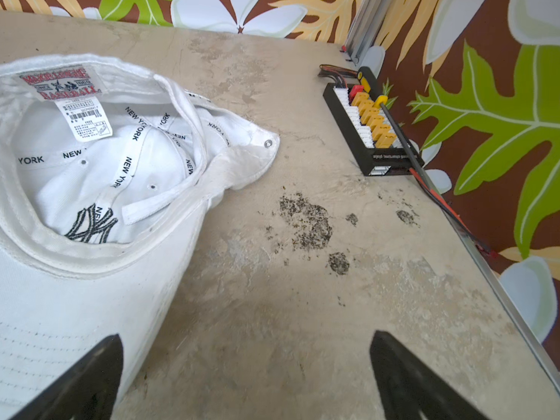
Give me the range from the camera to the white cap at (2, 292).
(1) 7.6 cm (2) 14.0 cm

2

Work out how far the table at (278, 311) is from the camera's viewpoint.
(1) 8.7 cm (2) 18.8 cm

2

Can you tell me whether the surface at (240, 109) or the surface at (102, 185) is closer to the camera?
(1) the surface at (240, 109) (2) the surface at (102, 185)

2

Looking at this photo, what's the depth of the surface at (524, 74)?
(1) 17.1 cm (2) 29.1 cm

2

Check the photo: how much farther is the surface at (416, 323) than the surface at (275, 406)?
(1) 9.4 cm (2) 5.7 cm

2

